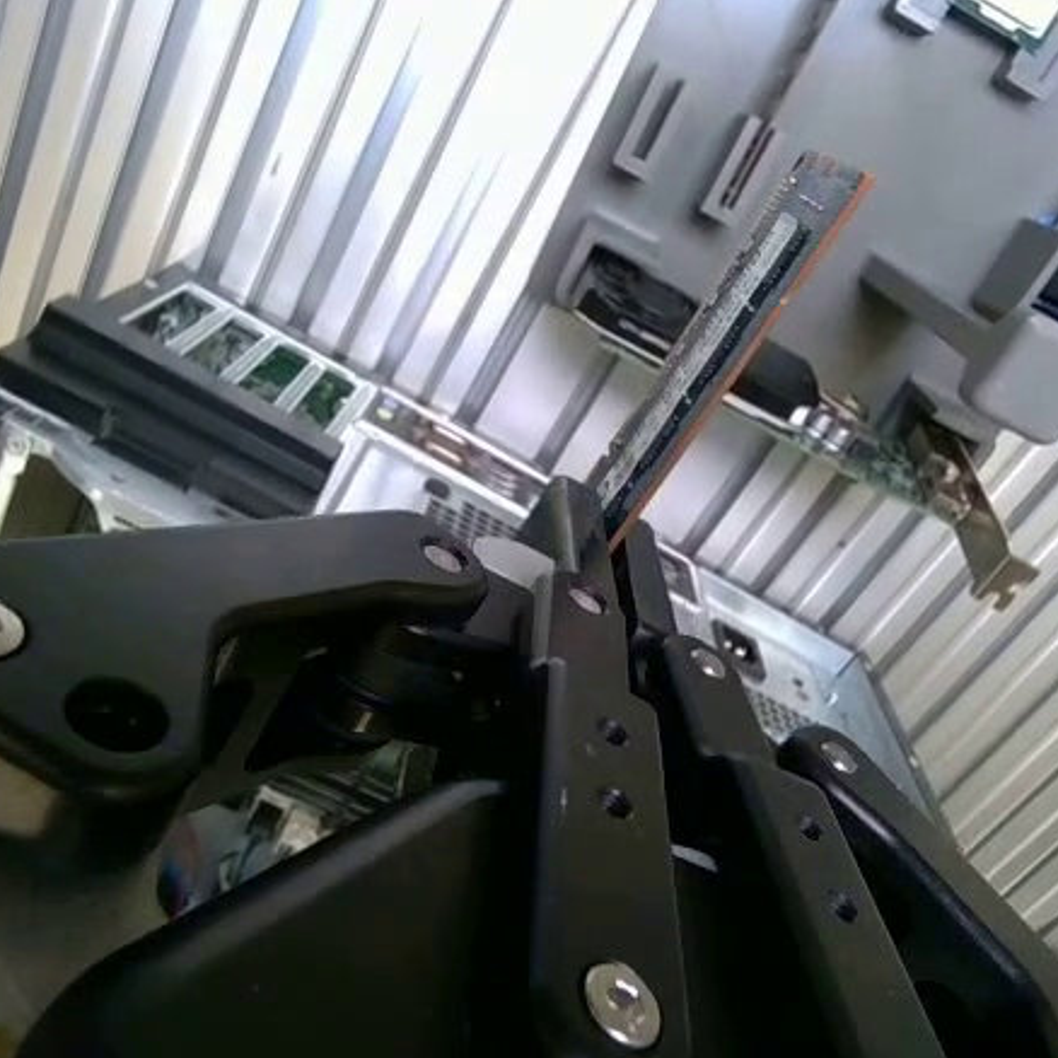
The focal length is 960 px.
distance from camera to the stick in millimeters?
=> 133
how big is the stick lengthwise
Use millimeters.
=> 58
